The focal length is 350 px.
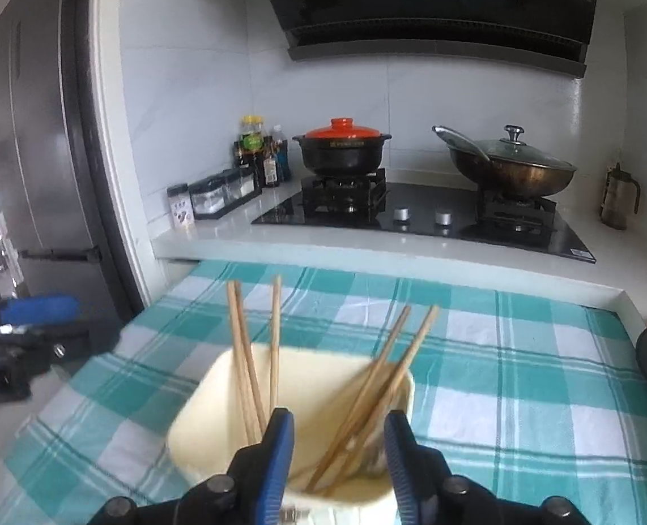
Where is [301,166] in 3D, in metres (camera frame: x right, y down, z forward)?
(-0.079, -0.349, 1.218)

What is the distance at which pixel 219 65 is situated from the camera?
0.957 meters

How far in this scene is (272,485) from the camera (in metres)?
0.073

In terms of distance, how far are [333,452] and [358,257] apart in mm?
422

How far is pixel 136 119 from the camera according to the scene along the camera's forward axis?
70.5 cm

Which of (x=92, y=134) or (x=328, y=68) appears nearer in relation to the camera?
(x=92, y=134)

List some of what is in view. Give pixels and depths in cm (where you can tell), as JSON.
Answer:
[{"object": "range hood", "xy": [434, 8]}, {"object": "teal checked cloth", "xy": [541, 387], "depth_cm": 35.9}, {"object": "cream holder", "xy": [207, 414], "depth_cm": 24.5}]

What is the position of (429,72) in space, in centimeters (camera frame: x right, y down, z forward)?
(31.6, -61.3, 94.5)

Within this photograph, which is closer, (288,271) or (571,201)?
(288,271)

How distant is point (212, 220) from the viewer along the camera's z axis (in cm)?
87.3

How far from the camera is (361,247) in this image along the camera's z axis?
0.635 metres

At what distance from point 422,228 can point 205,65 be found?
0.803 meters

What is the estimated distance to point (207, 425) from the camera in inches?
9.60

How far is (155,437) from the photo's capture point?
13.36 inches

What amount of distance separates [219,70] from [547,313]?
109.8cm

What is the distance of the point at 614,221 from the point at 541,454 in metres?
0.870

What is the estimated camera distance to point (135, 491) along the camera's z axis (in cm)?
27.1

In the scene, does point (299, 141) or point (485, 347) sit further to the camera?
point (299, 141)
